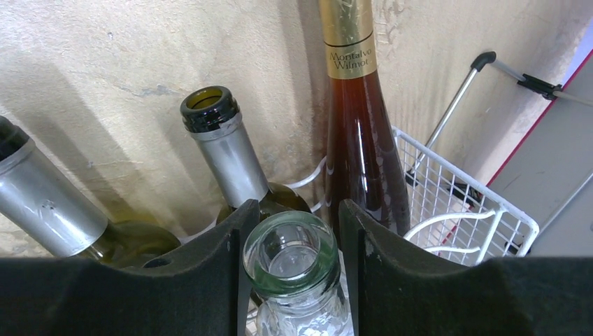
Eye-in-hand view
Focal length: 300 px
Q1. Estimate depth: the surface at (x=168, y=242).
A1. around 0.193 m

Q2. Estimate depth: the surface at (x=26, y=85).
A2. around 0.149 m

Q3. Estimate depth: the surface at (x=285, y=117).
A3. around 0.231 m

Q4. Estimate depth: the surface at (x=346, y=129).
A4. around 0.203 m

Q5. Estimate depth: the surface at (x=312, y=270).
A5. around 0.098 m

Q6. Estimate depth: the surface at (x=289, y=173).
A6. around 0.266 m

